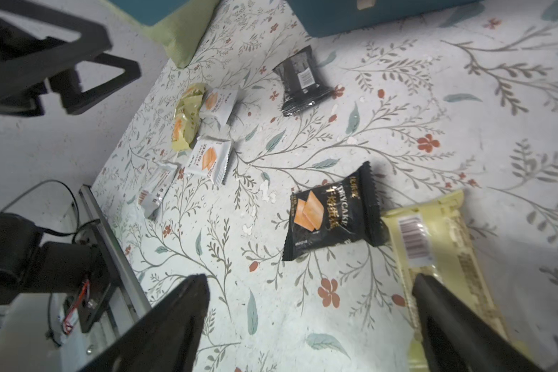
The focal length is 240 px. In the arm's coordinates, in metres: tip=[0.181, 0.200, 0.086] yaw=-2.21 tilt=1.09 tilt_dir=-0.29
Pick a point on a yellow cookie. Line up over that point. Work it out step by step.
Yellow cookie: at (436, 241)
Where the gripper would land: (380, 296)
Offset right in the image ≈ 0.042 m
Offset up in the image ≈ 0.025 m
Image right, in the arm's axes = (cos(yaw), sin(yaw)) = (cos(-2.21), sin(-2.21)) = (-0.597, -0.803)
Image up, in the arm's axes = (-sin(yaw), cos(yaw)) = (0.803, -0.597)
Move = offset right * image right + offset up * image up = 0.042 * (-0.597, -0.803) + 0.025 * (0.803, -0.597) = (-0.005, -0.049) m
Target = tip + move = (0.181, 0.200) + (-0.005, -0.049) = (0.176, 0.151) m
Distance to move = sqrt((-0.005)^2 + (-0.049)^2) = 0.049 m
Lined up before moving (within 0.02 m)? 0.049 >= 0.02, so no
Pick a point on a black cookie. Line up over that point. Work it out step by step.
Black cookie: at (331, 214)
Where the gripper would land: (380, 296)
Offset right in the image ≈ -0.023 m
Offset up in the image ≈ 0.049 m
Image right, in the arm's axes = (cos(yaw), sin(yaw)) = (cos(-2.21), sin(-2.21)) = (-0.597, -0.803)
Image up, in the arm's axes = (-sin(yaw), cos(yaw)) = (0.803, -0.597)
Move = offset right * image right + offset up * image up = -0.023 * (-0.597, -0.803) + 0.049 * (0.803, -0.597) = (0.053, -0.011) m
Target = tip + move = (0.181, 0.200) + (0.053, -0.011) = (0.234, 0.189) m
Distance to move = sqrt(0.053^2 + (-0.011)^2) = 0.054 m
Lined up before moving (within 0.02 m)? 0.054 >= 0.02, so no
